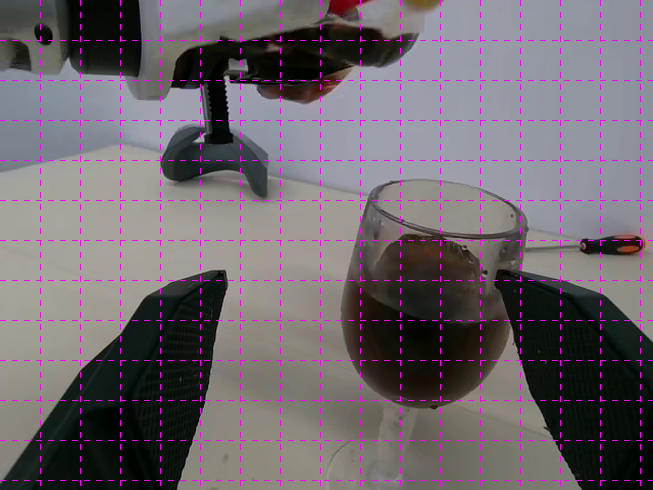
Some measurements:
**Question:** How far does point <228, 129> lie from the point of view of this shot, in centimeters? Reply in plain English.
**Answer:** 19.0 centimetres, roughly.

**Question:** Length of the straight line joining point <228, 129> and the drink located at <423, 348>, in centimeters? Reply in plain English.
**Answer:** Straight line: 13.1 centimetres.

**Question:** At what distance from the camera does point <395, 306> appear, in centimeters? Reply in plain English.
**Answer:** Its depth is about 15.0 centimetres.

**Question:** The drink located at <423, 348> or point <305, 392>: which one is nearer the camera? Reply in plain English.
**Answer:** I'd say the drink located at <423, 348>.

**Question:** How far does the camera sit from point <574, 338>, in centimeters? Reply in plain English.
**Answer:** The depth is 7.3 centimetres.

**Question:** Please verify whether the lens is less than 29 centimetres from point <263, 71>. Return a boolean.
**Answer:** true

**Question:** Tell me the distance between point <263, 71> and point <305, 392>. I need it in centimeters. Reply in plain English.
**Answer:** Around 22.0 centimetres.

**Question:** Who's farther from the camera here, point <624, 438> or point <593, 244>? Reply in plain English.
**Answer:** Point <593, 244> lies farther out.

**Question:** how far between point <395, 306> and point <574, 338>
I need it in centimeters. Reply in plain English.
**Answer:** My estimate is 8.0 centimetres.

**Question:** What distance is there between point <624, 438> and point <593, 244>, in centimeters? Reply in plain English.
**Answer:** They're about 58.5 centimetres apart.

